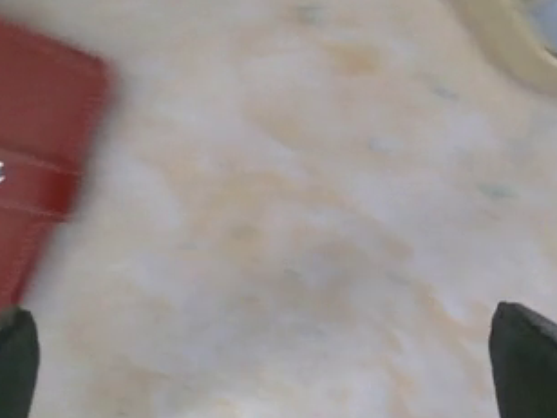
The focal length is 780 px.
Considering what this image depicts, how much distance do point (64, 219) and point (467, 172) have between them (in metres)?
0.158

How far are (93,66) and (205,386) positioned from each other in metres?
0.128

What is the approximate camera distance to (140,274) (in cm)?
30.1

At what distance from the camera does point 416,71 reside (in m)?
0.312

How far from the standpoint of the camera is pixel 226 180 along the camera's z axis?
0.998 feet

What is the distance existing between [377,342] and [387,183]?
6.3 cm

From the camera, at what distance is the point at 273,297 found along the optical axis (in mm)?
307

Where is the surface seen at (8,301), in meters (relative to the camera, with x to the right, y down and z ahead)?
(-0.097, 0.033, 0.281)

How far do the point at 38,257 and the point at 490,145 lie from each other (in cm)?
18.3

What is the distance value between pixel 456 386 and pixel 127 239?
0.144 m

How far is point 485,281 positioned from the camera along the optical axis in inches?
12.45

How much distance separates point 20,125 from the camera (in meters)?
0.278

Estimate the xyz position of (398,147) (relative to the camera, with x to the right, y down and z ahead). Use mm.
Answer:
(48, -24, 312)

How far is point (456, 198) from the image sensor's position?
1.032 ft

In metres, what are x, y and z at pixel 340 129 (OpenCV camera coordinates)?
(0.025, -0.031, 0.309)

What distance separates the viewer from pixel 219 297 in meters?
0.305

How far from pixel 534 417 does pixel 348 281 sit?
18.5 cm

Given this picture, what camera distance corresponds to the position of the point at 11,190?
0.904 ft
